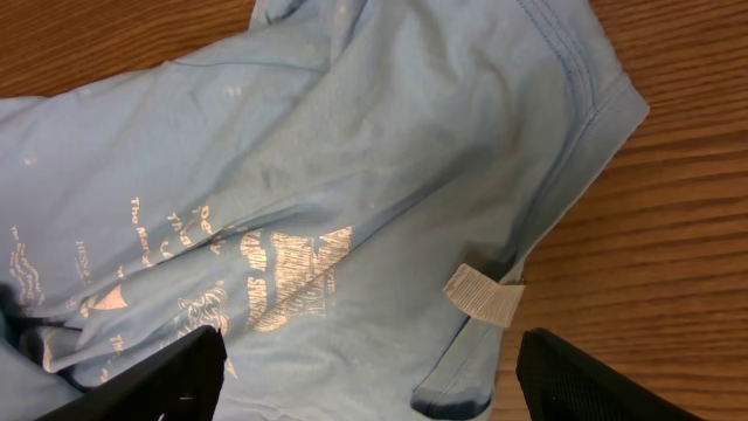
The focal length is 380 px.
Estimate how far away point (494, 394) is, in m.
0.236
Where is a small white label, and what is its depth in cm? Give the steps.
Pixel: (485, 294)
Edges: (446, 283), (516, 307)
Span in pixels = √((516 - 446)² + (307 - 283)²) = 74 px
Physical span ≈ 4.2 cm
Distance = focal length · physical span / span in pixels = 380 · 4.2 / 74 = 21.6 cm
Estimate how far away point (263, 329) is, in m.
0.264
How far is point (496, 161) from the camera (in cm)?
20.2
